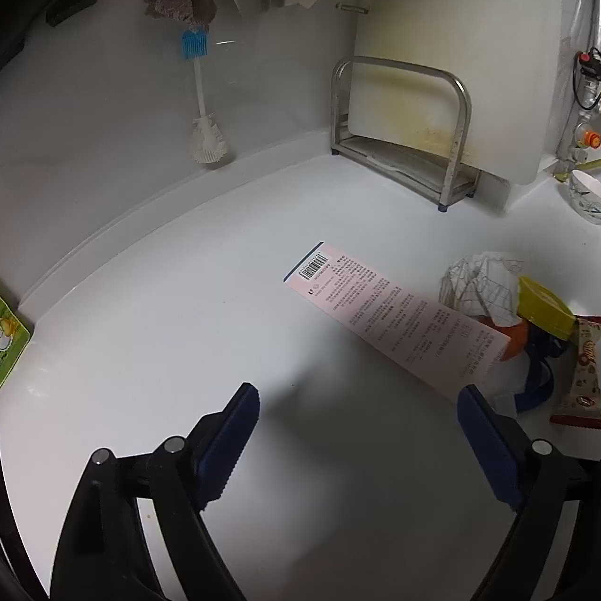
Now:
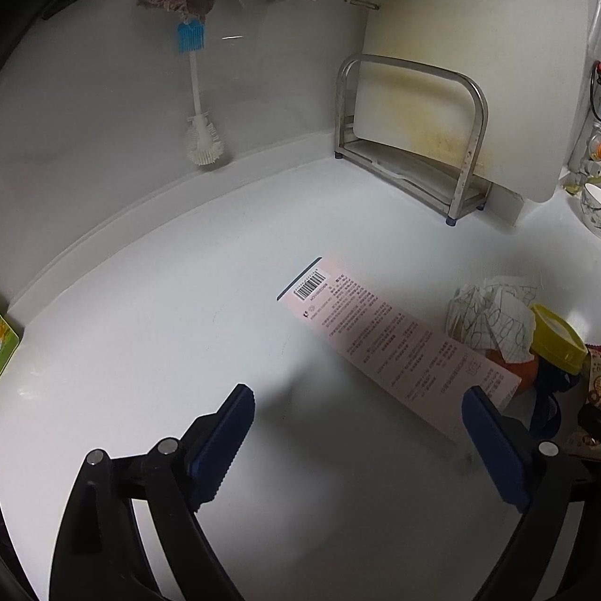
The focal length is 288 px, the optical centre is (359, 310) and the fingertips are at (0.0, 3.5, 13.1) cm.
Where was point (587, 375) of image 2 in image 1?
[576, 341]
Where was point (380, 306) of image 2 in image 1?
[378, 281]
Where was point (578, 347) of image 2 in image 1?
[565, 314]
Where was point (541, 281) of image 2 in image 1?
[526, 256]
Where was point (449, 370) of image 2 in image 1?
[444, 334]
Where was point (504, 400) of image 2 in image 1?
[496, 357]
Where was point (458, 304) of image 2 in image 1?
[450, 276]
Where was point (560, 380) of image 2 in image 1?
[550, 346]
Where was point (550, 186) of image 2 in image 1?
[532, 170]
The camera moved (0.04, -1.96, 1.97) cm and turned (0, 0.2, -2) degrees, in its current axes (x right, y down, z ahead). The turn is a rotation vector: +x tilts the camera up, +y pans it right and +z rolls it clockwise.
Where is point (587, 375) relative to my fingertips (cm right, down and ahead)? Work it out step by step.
Match in image 1: (576, 341)
Lens distortion: too large to triangulate
Depth ≈ 17.3 cm
Right of the camera ≈ 18.3 cm
Down from the camera ≈ 5.2 cm
From the fingertips = (right, down, depth) − fingertips = (18.3, 5.2, 17.3) − (0.0, 3.5, 13.1) = (18.3, 1.7, 4.2) cm
Would closing now pinch that exact spot? no
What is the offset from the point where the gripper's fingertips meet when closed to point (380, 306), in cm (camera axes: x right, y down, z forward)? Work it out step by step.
Match in image 1: (378, 281)
Lens distortion: small
With the camera's turn undone = (378, 281) rotated by (0, -0.2, 2) degrees = (378, 282)
Shift in y = 282 − 306 = -24 px
Pixels from centre = 282 − 310 = -28 px
Depth = (focal length × move down − pixels from centre × move ahead) ÷ shift = (288 × (-1.96) − (-28) × 1.97) ÷ (-24) = (-564.48 − (-55.16)) ÷ (-24) = -509.32 ÷ (-24) = 21.2 cm
Right of the camera = (x − centre x) × depth ÷ focal length = (380 − 359) × 21.2 ÷ 288 = 1.5 cm
Down from the camera = (y − centre y) × depth ÷ focal length = (306 − 310) × 21.2 ÷ 288 = -0.3 cm
From the fingertips = (right, down, depth) − fingertips = (1.5, -0.3, 21.2) − (0.0, 3.5, 13.1) = (1.5, -3.8, 8.1) cm
Would closing now pinch that exact spot? no
